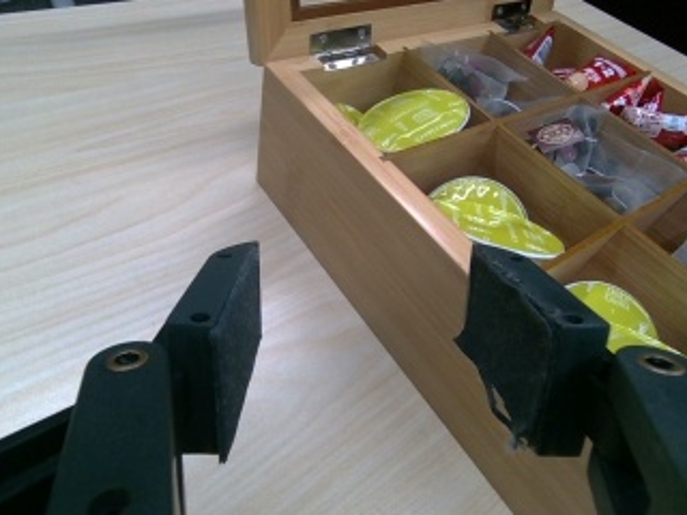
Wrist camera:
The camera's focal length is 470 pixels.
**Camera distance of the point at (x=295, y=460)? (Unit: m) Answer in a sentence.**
Looking through the camera, the point at (x=295, y=460) is about 0.178 meters away.

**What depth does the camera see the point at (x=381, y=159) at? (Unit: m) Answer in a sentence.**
Along the camera's viewing axis, the point at (x=381, y=159) is 0.184 meters out.

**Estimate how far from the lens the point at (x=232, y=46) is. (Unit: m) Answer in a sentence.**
The point at (x=232, y=46) has a depth from the camera of 0.367 meters.

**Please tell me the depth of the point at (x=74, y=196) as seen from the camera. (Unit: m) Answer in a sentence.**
The distance between the camera and the point at (x=74, y=196) comes out to 0.240 meters.

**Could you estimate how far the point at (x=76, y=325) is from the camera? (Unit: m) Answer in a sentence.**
In camera coordinates, the point at (x=76, y=325) has a depth of 0.196 meters.

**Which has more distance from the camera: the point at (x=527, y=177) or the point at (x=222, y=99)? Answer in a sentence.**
From the camera's viewpoint, the farther of the point at (x=222, y=99) and the point at (x=527, y=177) is the point at (x=222, y=99).

